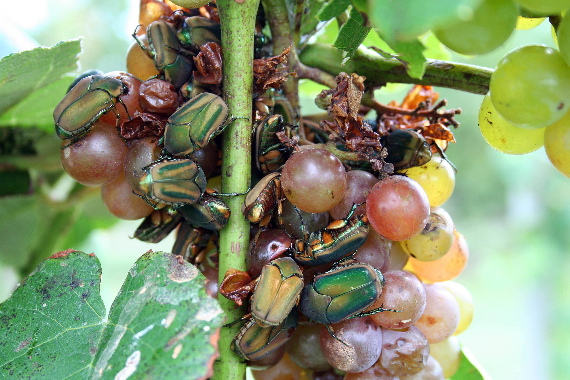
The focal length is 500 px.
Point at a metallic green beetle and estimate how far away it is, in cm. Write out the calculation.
Location: (342, 293)
Opposite edges: (300, 307), (383, 280)
Size in the image = sqrt((383 - 300)**2 + (307 - 280)**2) = 87 px
Actual size ~ 2.2 cm
Depth = focal length * actual size / size in the image = 500 * 2.2 / 87 = 12.6 cm
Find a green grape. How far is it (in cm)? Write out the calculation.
Location: (507, 132)
Opposite edges: (479, 115), (535, 149)
Size in the image = sqrt((535 - 479)**2 + (149 - 115)**2) = 66 px
Actual size ~ 1.7 cm
Depth = focal length * actual size / size in the image = 500 * 1.7 / 66 = 12.9 cm
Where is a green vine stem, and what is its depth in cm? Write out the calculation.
Location: (398, 70)
Opposite edges: (300, 55), (488, 81)
Size in the image = sqrt((488 - 300)**2 + (81 - 55)**2) = 190 px
Actual size ~ 5.9 cm
Depth = focal length * actual size / size in the image = 500 * 5.9 / 190 = 15.5 cm
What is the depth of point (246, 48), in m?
0.129
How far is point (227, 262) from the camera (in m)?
0.130
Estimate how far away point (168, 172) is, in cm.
12.5
